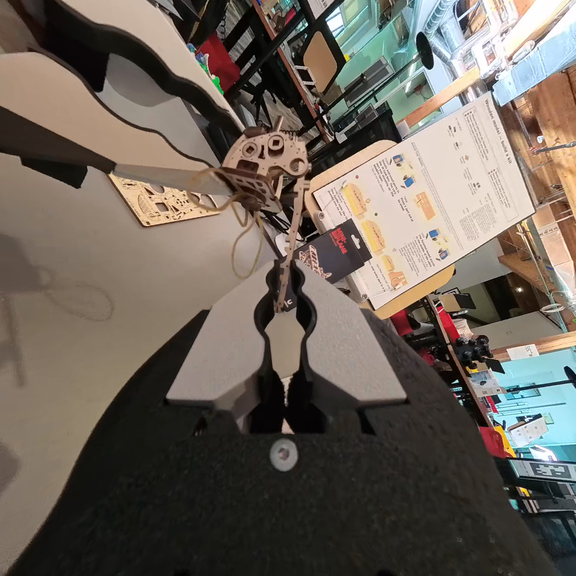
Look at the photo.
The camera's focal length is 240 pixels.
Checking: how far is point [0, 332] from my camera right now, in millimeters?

172 millimeters

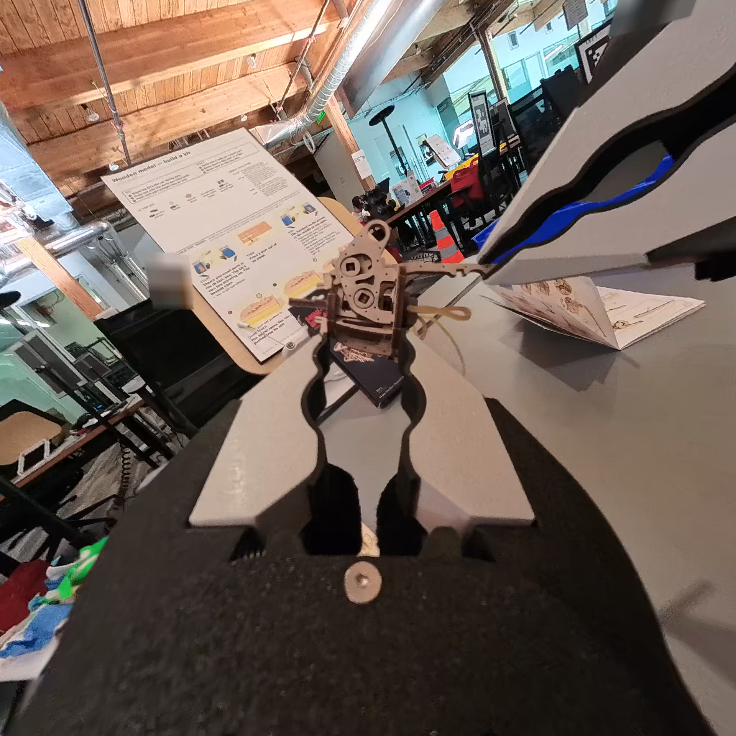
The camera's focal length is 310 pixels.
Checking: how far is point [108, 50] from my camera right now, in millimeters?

2962 millimeters

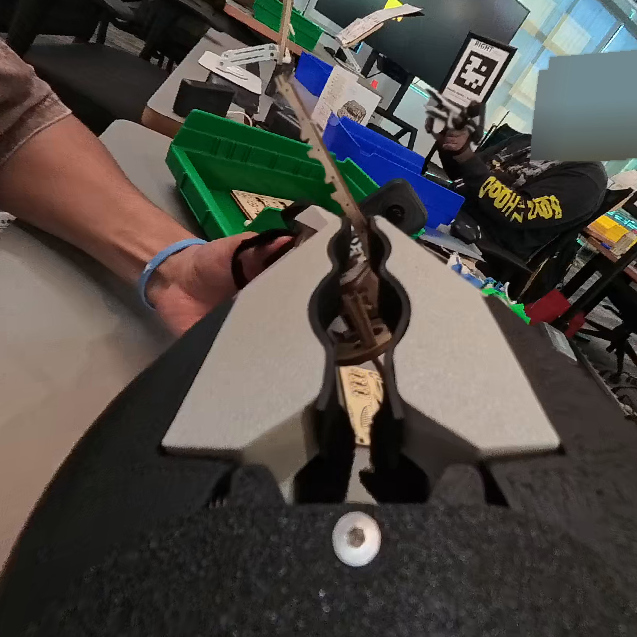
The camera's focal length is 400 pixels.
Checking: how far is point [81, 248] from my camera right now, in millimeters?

365 millimeters

